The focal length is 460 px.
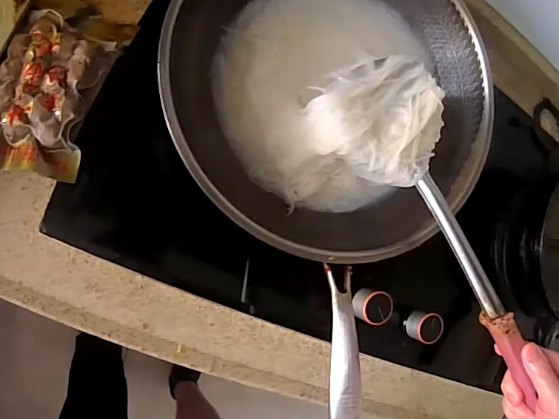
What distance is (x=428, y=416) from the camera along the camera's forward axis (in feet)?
1.944

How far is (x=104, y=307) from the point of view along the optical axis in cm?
45.4

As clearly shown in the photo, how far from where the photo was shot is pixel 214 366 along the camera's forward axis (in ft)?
1.601

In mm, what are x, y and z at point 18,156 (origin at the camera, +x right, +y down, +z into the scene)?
(-269, -61, 412)

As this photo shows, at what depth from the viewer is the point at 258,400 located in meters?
1.276

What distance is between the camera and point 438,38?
457 millimetres

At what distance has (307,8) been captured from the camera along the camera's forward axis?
0.438 meters

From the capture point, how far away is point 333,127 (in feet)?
1.214

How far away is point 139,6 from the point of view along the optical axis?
1.511 ft

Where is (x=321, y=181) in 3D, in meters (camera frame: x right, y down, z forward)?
(0.039, -0.027, 0.431)

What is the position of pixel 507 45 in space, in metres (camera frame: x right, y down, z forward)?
(0.338, -0.262, 0.604)

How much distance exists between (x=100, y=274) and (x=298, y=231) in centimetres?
21.4

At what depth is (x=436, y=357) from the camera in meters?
0.738
